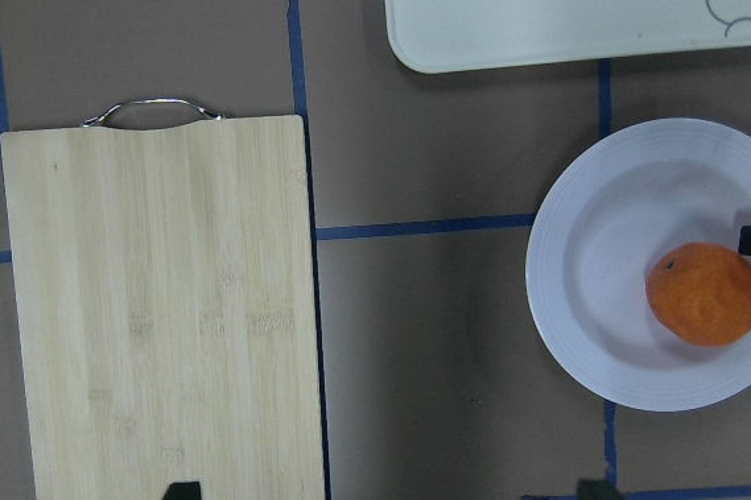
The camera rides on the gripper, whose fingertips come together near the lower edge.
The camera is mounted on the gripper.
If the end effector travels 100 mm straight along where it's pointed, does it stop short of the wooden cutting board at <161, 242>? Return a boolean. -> true
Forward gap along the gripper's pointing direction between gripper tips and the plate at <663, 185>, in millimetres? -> approx. 328 mm
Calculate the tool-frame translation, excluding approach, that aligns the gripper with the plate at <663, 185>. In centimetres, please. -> right 23.8 cm and up 9.2 cm
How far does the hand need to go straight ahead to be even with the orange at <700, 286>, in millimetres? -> approx. 284 mm
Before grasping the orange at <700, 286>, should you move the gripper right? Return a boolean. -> true
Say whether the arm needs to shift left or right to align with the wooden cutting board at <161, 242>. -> left
